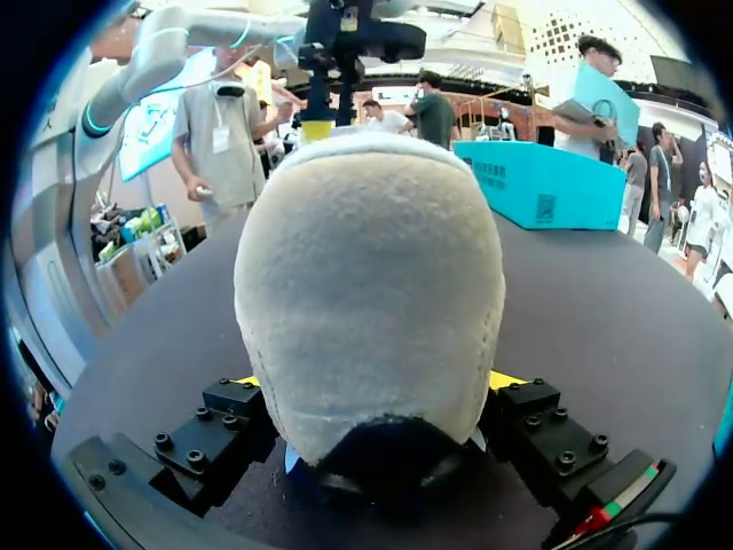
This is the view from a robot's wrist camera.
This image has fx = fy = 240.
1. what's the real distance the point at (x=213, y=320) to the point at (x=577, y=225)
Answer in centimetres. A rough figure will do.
56 cm
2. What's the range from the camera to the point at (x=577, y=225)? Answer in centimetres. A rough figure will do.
33 cm
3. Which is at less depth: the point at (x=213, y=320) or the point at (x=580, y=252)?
the point at (x=213, y=320)
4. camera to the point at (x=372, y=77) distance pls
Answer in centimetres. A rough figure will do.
475 cm
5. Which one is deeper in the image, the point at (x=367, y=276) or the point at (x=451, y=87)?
the point at (x=451, y=87)
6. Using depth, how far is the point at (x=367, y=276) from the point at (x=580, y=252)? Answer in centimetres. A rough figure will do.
36 cm
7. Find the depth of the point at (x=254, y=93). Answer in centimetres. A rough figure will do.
82 cm
